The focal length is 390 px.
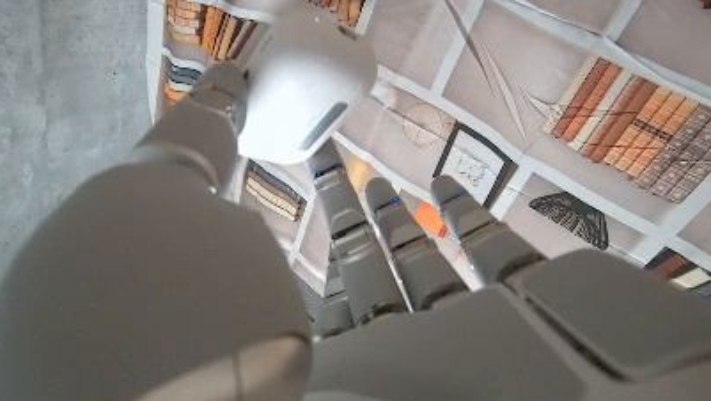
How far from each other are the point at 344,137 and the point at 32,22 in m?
0.696

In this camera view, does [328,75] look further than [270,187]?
No

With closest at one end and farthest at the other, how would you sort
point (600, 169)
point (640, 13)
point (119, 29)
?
point (640, 13) < point (600, 169) < point (119, 29)

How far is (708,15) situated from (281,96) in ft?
1.826

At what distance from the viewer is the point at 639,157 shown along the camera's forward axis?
0.543 meters

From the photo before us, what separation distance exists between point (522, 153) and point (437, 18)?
0.221 m

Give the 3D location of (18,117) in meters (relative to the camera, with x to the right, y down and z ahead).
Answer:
(-0.783, -0.175, 0.853)

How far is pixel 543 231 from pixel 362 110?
0.336m

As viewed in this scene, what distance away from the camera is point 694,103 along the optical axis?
503 mm

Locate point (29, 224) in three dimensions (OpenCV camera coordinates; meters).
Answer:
(-0.915, 0.062, 1.025)

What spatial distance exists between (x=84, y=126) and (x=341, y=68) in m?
1.148

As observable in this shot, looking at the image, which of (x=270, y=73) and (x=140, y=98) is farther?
(x=140, y=98)

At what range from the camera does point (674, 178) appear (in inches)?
20.91

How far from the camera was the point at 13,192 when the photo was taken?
93.8 cm

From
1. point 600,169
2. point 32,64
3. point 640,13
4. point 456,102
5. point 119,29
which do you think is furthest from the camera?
point 119,29

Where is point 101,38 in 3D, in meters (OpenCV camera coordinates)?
(-0.618, -0.361, 0.917)

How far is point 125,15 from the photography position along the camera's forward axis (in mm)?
934

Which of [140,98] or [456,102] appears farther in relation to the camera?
[140,98]

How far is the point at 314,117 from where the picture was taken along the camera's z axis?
13.7cm

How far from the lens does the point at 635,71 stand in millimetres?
518

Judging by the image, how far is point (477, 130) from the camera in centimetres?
62.9

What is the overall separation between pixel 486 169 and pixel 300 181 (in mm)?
383

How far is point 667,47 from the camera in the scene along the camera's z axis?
498 mm
